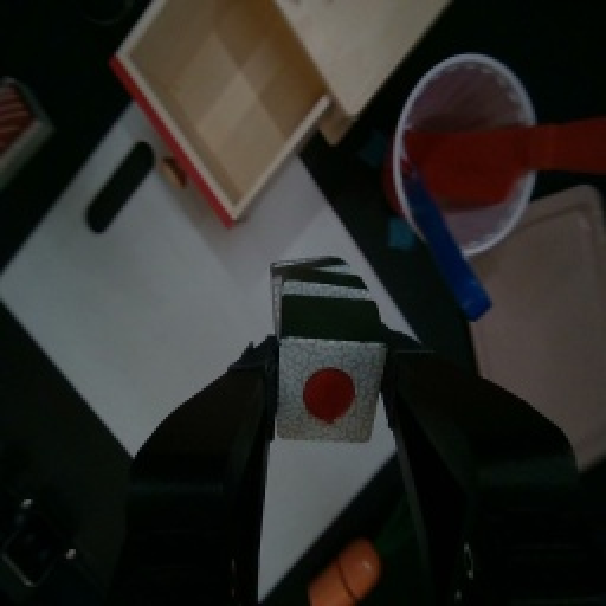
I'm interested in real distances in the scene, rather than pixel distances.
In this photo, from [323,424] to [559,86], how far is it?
13.56 inches

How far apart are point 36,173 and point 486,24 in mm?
423

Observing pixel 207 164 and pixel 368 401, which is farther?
pixel 207 164

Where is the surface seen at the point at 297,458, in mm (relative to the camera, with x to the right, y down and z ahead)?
(-8, 114, 366)

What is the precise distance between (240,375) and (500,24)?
349 mm

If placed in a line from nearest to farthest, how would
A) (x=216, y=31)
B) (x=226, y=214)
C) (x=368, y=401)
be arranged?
(x=368, y=401) < (x=226, y=214) < (x=216, y=31)

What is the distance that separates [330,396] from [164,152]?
0.28 meters

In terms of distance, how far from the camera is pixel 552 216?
0.34 m

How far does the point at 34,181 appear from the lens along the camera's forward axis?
1.133ft

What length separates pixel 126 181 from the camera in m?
0.34

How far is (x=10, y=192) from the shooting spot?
0.35 m

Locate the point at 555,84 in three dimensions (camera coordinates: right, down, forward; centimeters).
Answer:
(22.2, -14.6, 32.5)

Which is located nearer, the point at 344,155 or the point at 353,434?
the point at 353,434

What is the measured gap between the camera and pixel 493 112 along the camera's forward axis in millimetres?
251

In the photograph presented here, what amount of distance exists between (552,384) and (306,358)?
0.34 meters

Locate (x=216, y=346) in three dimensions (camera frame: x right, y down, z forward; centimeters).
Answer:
(-8.6, 3.1, 35.7)

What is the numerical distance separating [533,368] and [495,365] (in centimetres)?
3.7

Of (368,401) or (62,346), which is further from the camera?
(62,346)

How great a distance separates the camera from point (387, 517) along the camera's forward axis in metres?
0.37

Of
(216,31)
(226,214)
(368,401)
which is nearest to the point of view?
(368,401)

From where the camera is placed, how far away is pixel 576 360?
34.9cm

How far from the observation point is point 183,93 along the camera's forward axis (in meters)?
0.33

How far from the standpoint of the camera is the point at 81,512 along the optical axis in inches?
14.90
